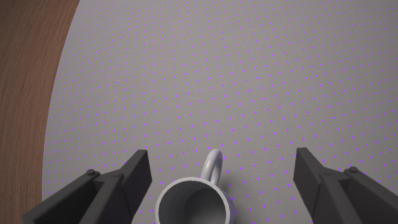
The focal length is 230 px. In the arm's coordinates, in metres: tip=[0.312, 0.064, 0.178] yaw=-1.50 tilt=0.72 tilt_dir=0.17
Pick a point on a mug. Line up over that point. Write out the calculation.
Mug: at (196, 208)
Going straight down, the gripper lands at: (234, 187)
Error right in the picture ≈ -0.046 m
Error up in the picture ≈ -0.026 m
Picture right, in the arm's axes = (cos(yaw), sin(yaw)) = (cos(-1.50), sin(-1.50)) = (0.071, -0.997)
Picture up, in the arm's axes = (-sin(yaw), cos(yaw)) = (0.997, 0.071)
Move = error right * picture right + error up * picture up = -0.046 * (0.071, -0.997) + (-0.026) * (0.997, 0.071) = (-0.029, 0.044) m
New position = tip + move = (0.312, 0.064) + (-0.029, 0.044) = (0.283, 0.108) m
Distance to move = sqrt((-0.029)^2 + 0.044^2) = 0.053 m
Already lined up (within 0.02 m)? 0.053 >= 0.02, so no
